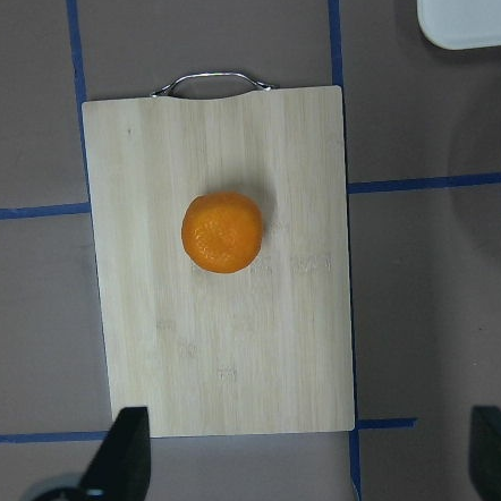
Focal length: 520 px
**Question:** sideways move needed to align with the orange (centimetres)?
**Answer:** 4.8 centimetres left

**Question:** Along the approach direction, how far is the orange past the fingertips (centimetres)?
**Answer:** 27.5 centimetres

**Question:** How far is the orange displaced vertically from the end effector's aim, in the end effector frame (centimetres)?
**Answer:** 3.0 centimetres up

